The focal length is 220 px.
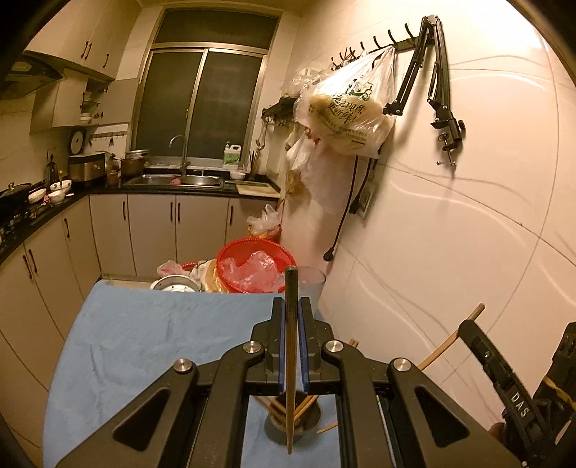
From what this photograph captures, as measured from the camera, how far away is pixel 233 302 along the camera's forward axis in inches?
23.80

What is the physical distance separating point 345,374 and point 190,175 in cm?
185.0

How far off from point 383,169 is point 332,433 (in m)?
0.651

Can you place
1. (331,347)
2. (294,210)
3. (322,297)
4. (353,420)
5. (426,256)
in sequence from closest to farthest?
(353,420)
(331,347)
(426,256)
(322,297)
(294,210)

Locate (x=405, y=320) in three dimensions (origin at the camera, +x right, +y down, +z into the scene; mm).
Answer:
(285, 178, 459)

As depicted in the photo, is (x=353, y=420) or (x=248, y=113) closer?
(x=353, y=420)

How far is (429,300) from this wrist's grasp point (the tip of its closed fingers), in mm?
416

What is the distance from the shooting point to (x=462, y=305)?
12.44 inches

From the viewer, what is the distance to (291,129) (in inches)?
50.41

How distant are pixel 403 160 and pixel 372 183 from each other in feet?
0.432

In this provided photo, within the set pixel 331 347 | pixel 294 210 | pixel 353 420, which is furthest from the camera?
pixel 294 210

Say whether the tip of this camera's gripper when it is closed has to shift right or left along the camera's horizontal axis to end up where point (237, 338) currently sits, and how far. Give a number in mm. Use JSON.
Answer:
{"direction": "left", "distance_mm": 122}

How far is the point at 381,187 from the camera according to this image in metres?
0.564

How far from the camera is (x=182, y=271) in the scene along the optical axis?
92.3 cm

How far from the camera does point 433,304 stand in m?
0.388

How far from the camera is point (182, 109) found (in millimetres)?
1522

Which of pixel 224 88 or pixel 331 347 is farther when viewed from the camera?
pixel 224 88

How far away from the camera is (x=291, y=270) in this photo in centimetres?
11.6

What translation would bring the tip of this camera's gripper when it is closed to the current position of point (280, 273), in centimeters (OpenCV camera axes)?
(-2.8, 7.8, 81.1)

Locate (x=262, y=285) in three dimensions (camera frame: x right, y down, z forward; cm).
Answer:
(-9.2, 13.9, 79.2)

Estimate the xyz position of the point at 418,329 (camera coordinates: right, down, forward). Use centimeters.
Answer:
(29.8, 18.7, 41.6)

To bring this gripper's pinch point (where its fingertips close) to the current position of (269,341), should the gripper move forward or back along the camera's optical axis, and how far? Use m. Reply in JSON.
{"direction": "back", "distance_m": 0.046}

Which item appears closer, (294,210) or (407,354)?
(407,354)

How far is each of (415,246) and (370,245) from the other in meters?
0.166

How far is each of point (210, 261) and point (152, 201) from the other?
29.12 inches

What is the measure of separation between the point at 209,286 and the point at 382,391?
0.892 metres

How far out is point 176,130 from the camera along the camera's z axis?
5.239ft
